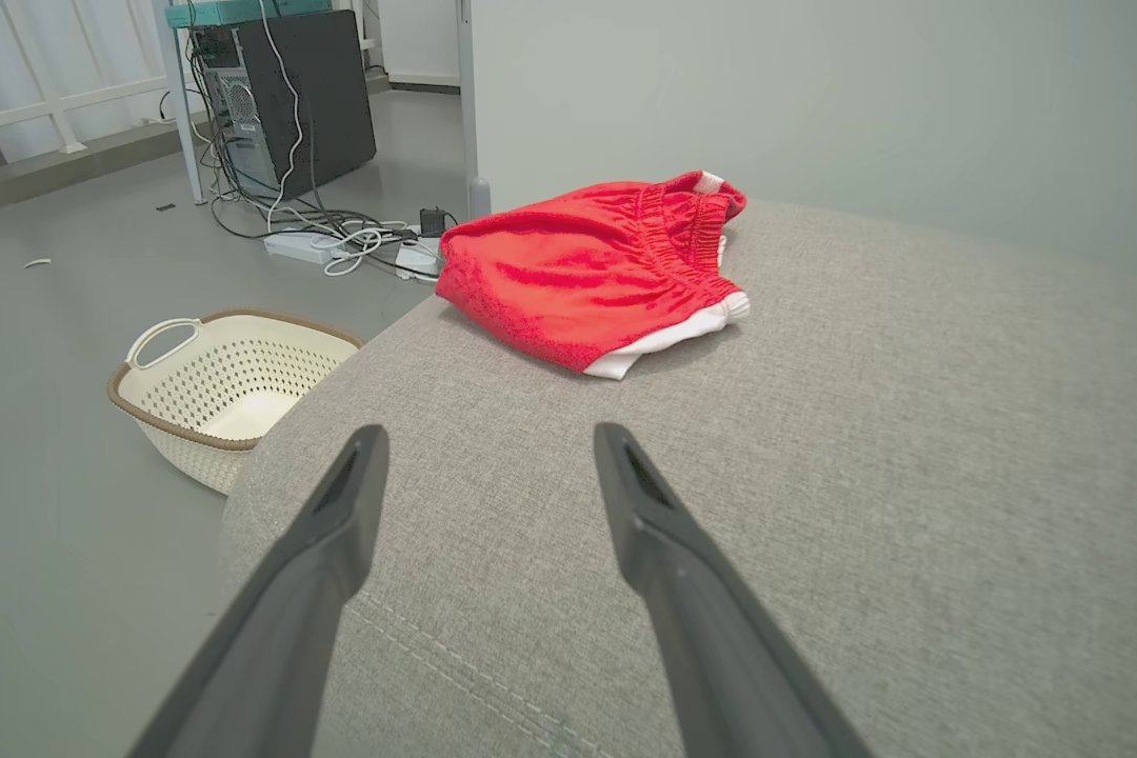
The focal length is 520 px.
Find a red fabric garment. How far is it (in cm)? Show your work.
Location: (585, 270)
Edges: (467, 313), (719, 239)
Size in pixels = sqrt((719 - 467)^2 + (313 - 239)^2) = 263 px
Physical size ≈ 16.1 cm
Depth = focal length * physical size / size in pixels = 520 * 16.1 / 263 = 31.8 cm
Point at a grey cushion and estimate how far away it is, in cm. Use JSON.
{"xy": [909, 440], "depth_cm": 20.9}
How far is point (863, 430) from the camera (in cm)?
21.5
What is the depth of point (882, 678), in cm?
15.2
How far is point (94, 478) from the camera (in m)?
0.73
